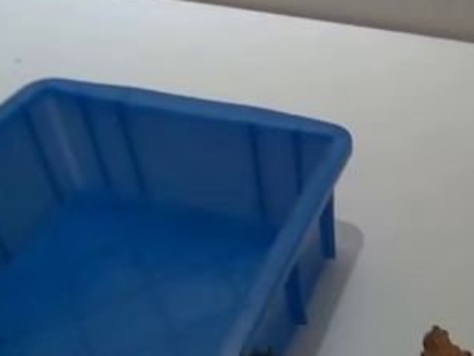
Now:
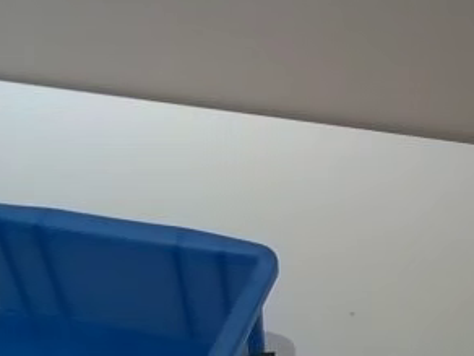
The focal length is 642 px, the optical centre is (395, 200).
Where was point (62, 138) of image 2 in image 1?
[135, 39]
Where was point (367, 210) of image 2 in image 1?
[434, 113]
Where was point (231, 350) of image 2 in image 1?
[307, 215]
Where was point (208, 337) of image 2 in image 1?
[279, 220]
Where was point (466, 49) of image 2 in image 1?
out of view
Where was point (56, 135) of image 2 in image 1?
[128, 36]
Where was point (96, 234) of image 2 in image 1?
[175, 111]
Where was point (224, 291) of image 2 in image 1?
[297, 172]
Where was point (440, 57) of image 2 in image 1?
out of view
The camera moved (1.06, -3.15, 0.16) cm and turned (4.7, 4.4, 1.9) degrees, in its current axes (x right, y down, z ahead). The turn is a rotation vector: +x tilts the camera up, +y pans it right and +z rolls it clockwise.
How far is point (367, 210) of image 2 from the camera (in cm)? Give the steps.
Same point in image 1: (434, 113)
Lens distortion: small
Corrected for the turn = (434, 113) rotated by (-4.7, -4.4, -1.9) degrees = (383, 166)
Shift in y = 166 − 210 = -44 px
Pixels from centre = 166 − 200 = -34 px
Depth = (focal length × move down − pixels from centre × move ahead) ÷ shift = (642 × (-3.15) − (-34) × 0.16) ÷ (-44) = (-2022.3 − (-5.44)) ÷ (-44) = -2016.86 ÷ (-44) = 45.8 cm
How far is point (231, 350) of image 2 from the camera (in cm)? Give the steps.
Same point in image 1: (307, 215)
Lens distortion: small
Corrected for the turn = (307, 215) rotated by (-4.7, -4.4, -1.9) degrees = (257, 272)
Shift in y = 272 − 350 = -78 px
Pixels from centre = 272 − 200 = 72 px
Depth = (focal length × move down − pixels from centre × move ahead) ÷ shift = (642 × (-3.15) − 72 × 0.16) ÷ (-78) = (-2022.3 − 11.52) ÷ (-78) = -2033.82 ÷ (-78) = 26.1 cm
